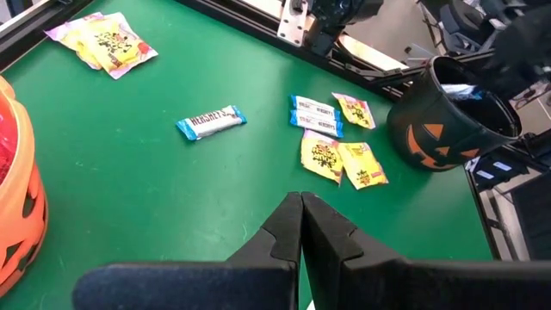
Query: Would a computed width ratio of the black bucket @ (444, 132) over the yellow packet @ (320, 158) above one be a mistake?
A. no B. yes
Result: A
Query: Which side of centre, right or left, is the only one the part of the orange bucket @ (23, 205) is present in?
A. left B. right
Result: A
